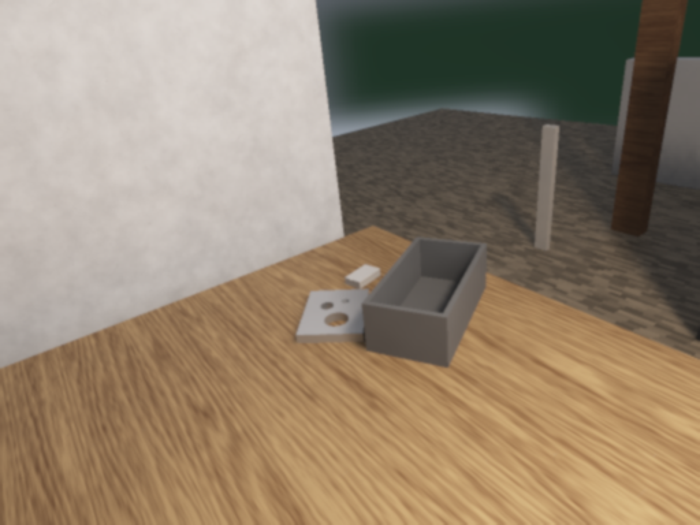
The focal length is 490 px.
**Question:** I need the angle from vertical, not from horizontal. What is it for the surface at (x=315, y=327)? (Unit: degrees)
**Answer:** 89

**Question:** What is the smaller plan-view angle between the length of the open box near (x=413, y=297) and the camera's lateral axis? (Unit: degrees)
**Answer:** 64

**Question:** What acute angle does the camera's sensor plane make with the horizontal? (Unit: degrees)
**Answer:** 64

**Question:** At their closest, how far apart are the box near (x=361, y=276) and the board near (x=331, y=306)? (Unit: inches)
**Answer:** 1

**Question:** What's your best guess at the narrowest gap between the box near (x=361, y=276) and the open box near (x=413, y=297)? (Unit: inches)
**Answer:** 3

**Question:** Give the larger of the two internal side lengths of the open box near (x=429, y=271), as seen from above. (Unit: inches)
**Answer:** 8

